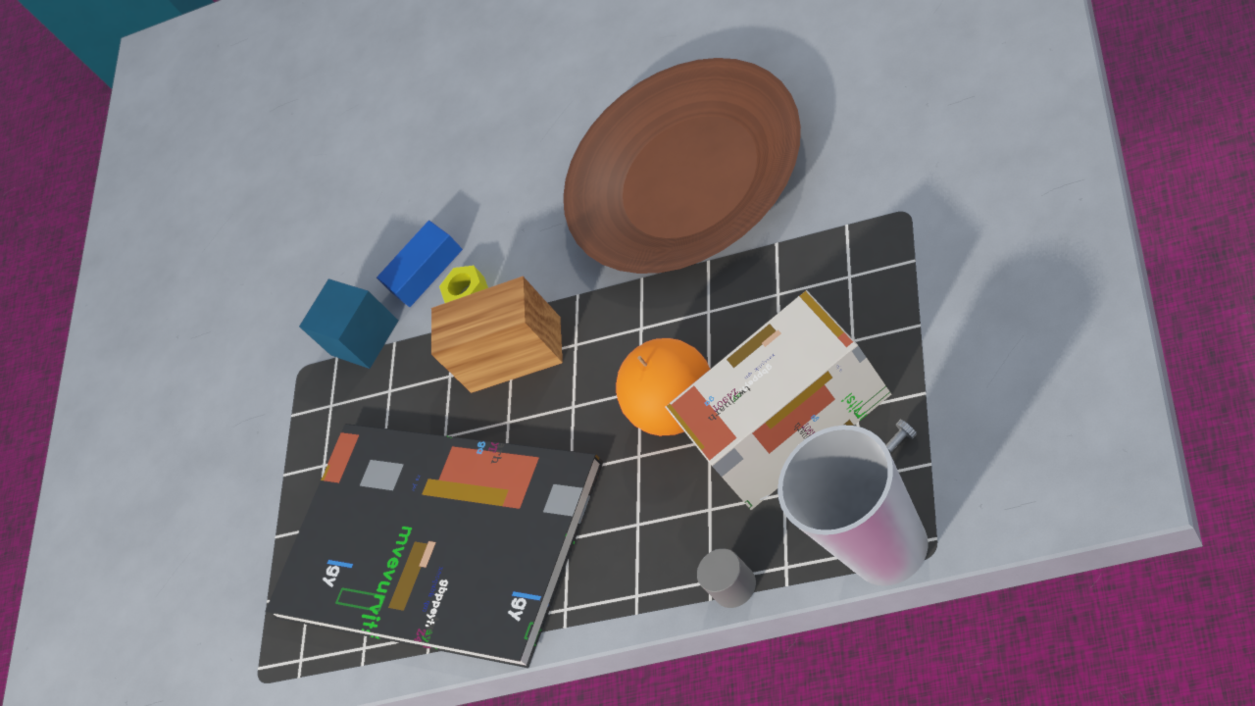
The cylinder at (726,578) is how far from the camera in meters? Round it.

~1.2 m

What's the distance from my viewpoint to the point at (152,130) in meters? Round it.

~1.8 m

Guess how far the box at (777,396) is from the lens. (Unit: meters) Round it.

~1.2 m

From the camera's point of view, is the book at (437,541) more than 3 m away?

no

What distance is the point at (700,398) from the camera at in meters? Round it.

~1.2 m

